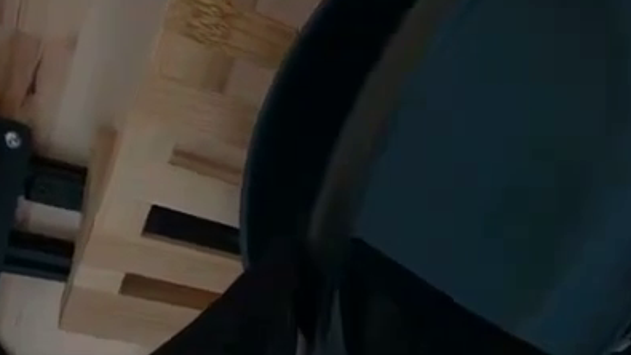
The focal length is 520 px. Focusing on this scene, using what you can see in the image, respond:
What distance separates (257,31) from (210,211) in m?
0.06

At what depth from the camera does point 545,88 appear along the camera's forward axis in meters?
0.15

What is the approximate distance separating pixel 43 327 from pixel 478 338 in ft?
1.20

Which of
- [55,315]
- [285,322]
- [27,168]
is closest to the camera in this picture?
[285,322]

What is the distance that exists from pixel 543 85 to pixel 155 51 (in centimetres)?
10.9

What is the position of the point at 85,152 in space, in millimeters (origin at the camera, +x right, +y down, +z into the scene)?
(-146, -16, 316)

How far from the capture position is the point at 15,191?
0.29m

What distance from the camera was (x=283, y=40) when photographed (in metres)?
0.16

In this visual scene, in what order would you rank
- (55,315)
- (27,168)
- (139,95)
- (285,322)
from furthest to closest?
(55,315), (27,168), (139,95), (285,322)

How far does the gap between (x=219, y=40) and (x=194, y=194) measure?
0.167ft

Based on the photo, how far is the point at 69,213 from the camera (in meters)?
0.32

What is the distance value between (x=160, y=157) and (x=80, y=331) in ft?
0.23

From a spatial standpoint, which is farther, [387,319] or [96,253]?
[96,253]

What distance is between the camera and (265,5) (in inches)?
6.00

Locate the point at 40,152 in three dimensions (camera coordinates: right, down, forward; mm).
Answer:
(-170, -15, 307)

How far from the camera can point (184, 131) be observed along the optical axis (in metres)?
0.16

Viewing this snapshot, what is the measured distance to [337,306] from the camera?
3.91 inches

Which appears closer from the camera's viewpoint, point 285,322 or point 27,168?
point 285,322

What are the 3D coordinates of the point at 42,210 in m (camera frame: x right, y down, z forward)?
(-0.174, 0.021, 0.315)

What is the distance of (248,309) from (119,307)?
0.413ft

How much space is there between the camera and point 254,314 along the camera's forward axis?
0.07m

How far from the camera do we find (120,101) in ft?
1.02

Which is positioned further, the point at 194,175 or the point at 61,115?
the point at 61,115
